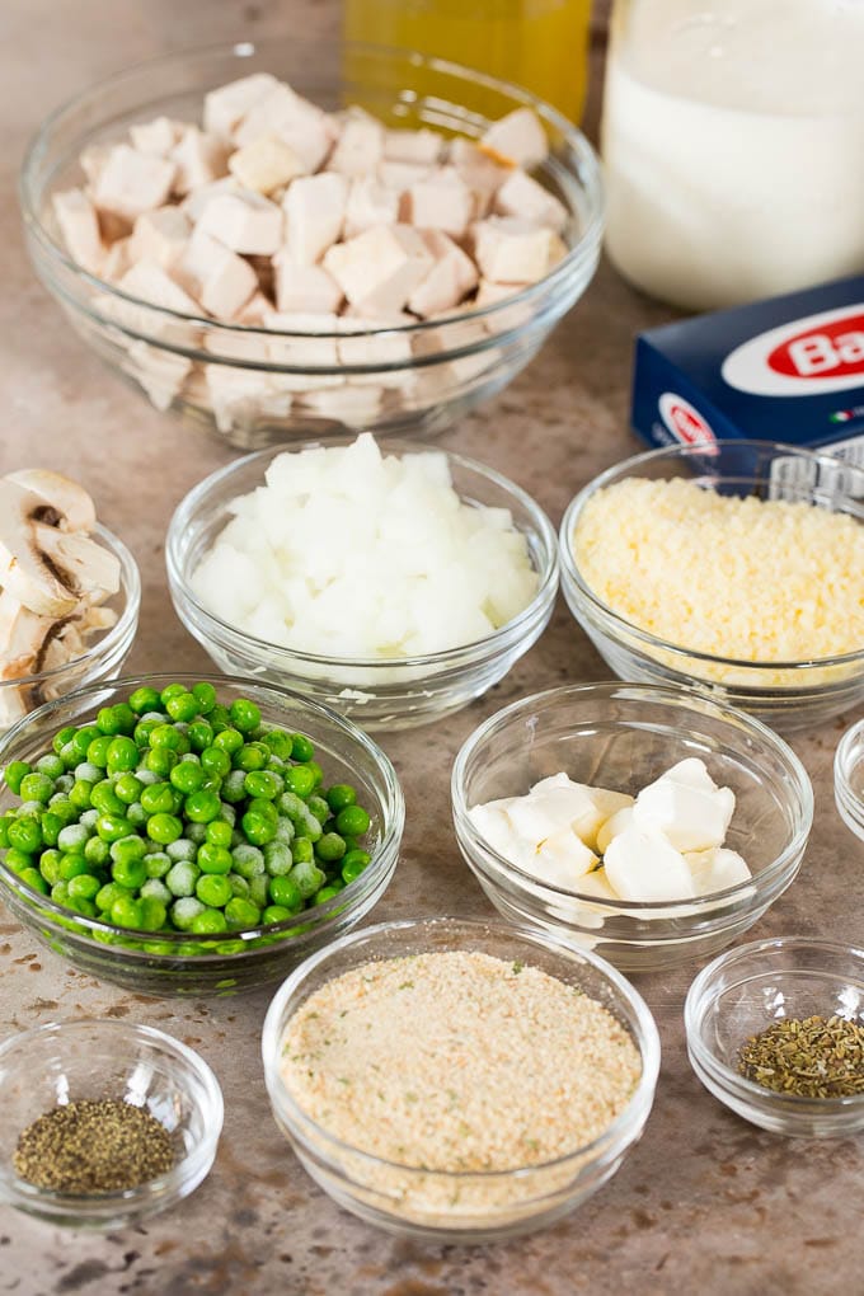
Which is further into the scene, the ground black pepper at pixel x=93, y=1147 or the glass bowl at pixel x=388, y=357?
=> glass bowl
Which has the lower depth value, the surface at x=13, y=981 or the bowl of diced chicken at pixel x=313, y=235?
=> surface at x=13, y=981
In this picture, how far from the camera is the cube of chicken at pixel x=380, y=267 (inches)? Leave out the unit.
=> 27.7
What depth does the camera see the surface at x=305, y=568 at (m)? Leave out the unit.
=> 0.647
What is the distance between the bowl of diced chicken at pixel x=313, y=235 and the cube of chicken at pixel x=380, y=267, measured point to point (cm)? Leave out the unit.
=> 2.6
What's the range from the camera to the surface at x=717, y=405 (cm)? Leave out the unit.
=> 72.8
